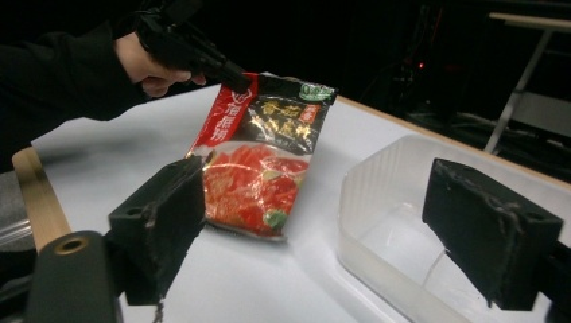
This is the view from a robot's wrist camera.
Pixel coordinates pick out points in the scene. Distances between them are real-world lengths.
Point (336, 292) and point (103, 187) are 12 inches apart.
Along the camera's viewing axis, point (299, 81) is 14 inches out.
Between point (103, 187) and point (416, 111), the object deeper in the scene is point (416, 111).
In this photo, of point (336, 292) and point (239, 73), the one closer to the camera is point (336, 292).
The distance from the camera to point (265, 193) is 12 inches.
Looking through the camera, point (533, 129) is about 73 inches away.
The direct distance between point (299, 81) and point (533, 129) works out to 86 inches.
